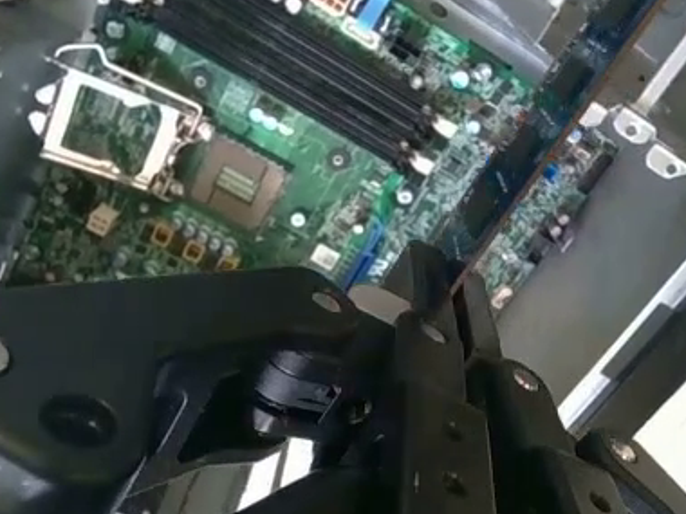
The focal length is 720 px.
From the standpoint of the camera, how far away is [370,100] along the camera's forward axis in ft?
1.140

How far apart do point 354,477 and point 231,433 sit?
0.080 feet

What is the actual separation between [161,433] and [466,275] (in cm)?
7.5

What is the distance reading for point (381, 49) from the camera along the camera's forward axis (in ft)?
1.121

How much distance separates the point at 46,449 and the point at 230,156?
1.018 ft

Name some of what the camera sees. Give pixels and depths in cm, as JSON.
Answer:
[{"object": "ram", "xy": [558, 116], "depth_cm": 14.0}]

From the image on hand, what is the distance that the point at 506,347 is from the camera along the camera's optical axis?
1.212 feet

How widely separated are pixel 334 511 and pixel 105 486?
0.025 metres

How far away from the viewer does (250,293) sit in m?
0.106

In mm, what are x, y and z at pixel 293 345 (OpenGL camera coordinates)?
(-7, -13, -104)

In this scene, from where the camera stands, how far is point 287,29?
0.337 metres

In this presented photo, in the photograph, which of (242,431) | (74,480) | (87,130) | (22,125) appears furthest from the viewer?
(87,130)

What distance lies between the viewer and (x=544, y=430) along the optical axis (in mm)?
104

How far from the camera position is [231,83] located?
357mm

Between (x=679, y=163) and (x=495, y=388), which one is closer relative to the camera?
(x=495, y=388)

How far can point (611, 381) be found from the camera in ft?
0.762

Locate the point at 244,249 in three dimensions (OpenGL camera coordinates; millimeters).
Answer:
(-52, 3, -393)

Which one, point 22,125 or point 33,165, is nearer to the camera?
point 22,125
